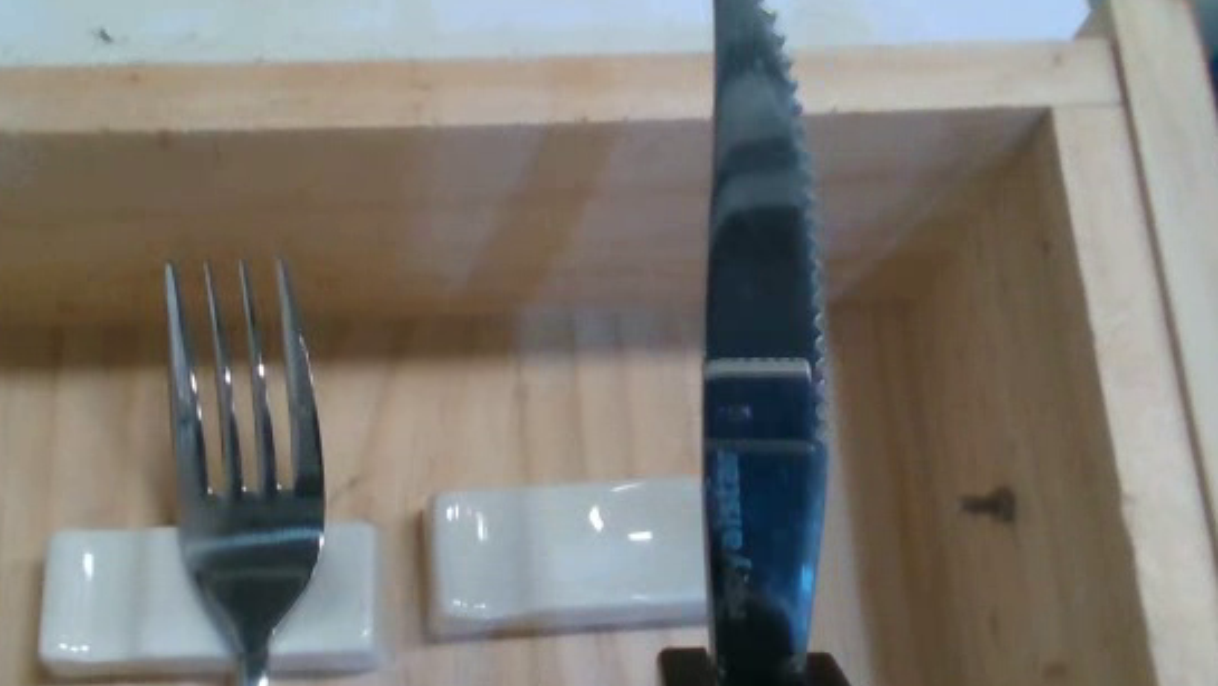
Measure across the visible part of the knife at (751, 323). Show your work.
True size ≈ 1.4 cm
Edge pixels: (708, 325), (824, 321)
Size in the image = sqrt((824 - 708)^2 + (325 - 321)^2) = 116 px
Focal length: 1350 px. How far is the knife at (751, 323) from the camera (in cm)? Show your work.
Distance = focal length * true size / size in the image = 1350 * 1.4 / 116 = 16.3 cm
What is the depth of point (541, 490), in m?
0.314
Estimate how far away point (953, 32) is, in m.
0.390
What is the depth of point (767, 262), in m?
0.170
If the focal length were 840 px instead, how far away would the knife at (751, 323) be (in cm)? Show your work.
Distance = focal length * true size / size in the image = 840 * 1.4 / 116 = 10.1 cm
